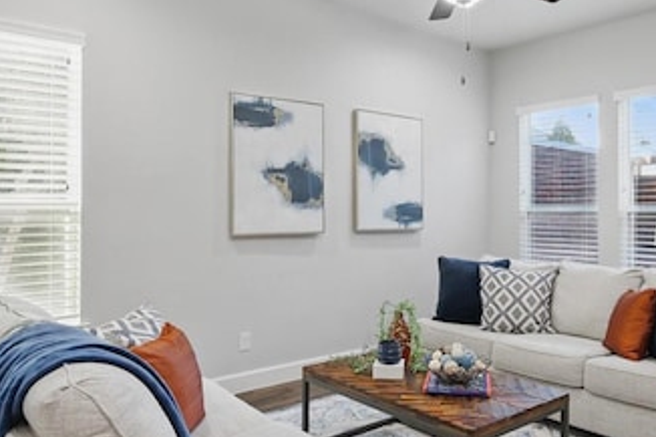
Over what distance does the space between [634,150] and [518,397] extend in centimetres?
300

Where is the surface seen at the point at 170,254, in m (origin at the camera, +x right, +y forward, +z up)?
(-0.97, 3.93, -0.22)

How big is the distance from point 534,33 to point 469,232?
192 centimetres

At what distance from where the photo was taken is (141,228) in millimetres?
3830

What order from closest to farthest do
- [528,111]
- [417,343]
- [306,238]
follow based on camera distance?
1. [417,343]
2. [306,238]
3. [528,111]

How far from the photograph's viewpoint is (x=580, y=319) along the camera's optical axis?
3606mm

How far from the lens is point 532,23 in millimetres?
4864

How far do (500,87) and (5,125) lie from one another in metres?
4.18

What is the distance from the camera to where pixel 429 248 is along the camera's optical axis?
5.32m

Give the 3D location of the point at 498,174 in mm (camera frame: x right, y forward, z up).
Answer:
(1690, 5771, 439)

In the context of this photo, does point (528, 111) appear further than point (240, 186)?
Yes

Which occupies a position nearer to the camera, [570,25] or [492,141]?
[570,25]

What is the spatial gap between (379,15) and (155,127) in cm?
210

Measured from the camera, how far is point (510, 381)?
9.15 feet

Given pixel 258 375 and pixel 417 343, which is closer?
pixel 417 343

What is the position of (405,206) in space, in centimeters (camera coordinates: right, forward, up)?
(68, 508, 11)

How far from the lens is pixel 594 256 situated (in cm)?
497

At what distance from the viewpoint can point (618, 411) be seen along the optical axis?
2.97 meters

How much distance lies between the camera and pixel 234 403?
100 inches

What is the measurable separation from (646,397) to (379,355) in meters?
1.34

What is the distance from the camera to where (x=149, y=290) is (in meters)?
3.86

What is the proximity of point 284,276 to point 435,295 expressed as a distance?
62.7 inches

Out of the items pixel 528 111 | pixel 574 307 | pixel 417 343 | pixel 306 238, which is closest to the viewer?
pixel 417 343
